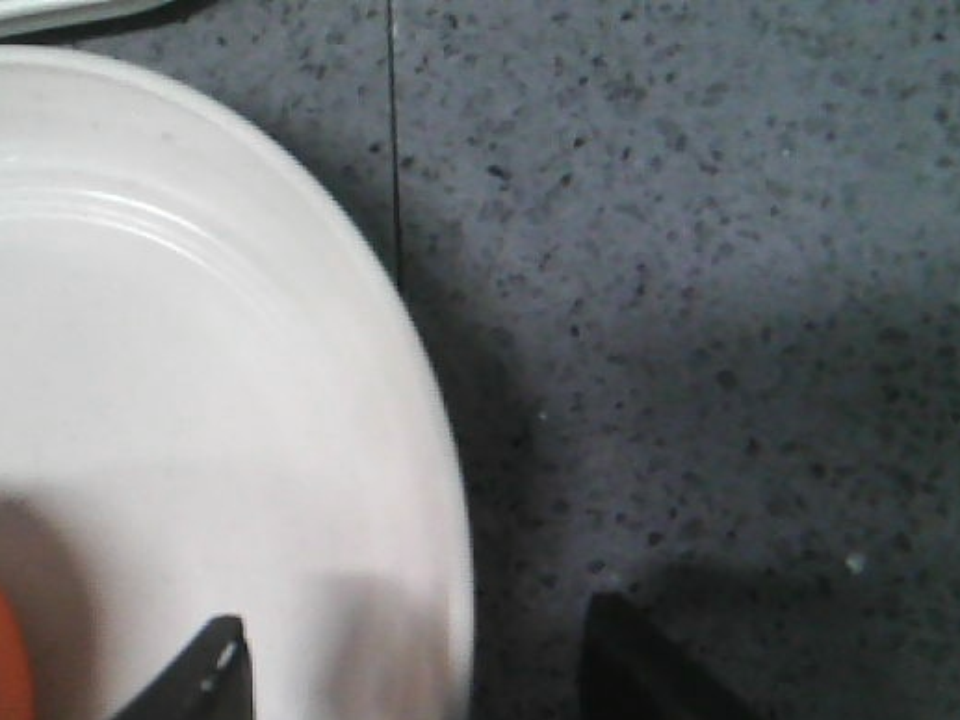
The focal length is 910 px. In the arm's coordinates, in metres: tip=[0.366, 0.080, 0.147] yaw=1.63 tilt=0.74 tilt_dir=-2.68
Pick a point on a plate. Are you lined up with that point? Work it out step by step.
Plate: at (123, 362)
Spot straight below the gripper: (425, 672)
Offset right in the image ~ -0.059 m
Offset up in the image ~ 0.056 m
Image right, in the arm's axes = (cos(yaw), sin(yaw)) = (cos(1.63), sin(1.63)) = (-0.059, 0.998)
Image up, in the arm's axes = (-sin(yaw), cos(yaw)) = (-0.998, -0.059)
Move = offset right * image right + offset up * image up = -0.059 * (-0.059, 0.998) + 0.056 * (-0.998, -0.059) = (-0.052, -0.062) m
Target = tip + move = (0.366, 0.080) + (-0.052, -0.062) = (0.314, 0.018) m
Distance to move = sqrt((-0.052)**2 + (-0.062)**2) = 0.081 m
Lined up (within 0.02 m)? 0.081 >= 0.02, so no
